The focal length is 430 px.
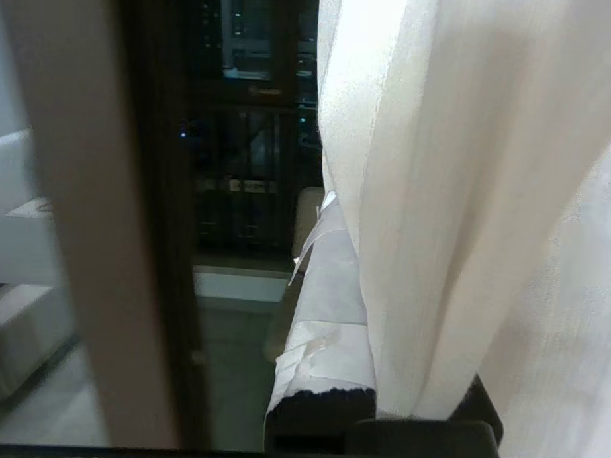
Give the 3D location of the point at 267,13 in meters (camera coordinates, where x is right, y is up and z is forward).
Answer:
(-0.144, 0.826, 1.629)

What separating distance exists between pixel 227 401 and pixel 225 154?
104.1 centimetres

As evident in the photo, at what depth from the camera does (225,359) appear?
1.818 m

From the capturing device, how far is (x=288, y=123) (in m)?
1.811

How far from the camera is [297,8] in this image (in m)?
1.603

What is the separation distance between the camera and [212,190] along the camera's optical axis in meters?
2.026

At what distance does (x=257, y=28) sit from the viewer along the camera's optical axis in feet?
5.451

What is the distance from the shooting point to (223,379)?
1.726 meters

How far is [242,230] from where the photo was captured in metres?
2.103

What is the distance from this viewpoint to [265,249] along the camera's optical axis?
83.85 inches

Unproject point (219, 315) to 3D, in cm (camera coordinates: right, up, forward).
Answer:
(-40.7, -41.5, 204.9)

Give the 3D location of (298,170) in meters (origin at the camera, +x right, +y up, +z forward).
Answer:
(-0.025, 0.260, 1.905)

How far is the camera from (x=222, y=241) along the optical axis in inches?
84.70
